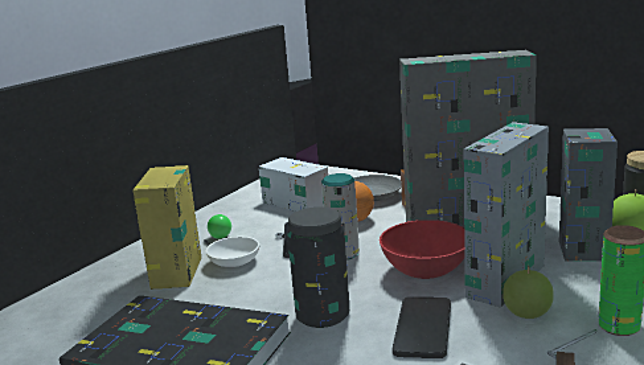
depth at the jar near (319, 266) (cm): 92.5
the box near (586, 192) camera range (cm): 103.6
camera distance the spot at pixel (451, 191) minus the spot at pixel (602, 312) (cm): 31.7
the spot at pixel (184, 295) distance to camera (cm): 108.5
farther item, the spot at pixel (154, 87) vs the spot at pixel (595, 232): spot at pixel (154, 87)
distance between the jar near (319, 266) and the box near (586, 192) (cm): 42.4
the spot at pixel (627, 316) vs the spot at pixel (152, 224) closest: spot at pixel (627, 316)
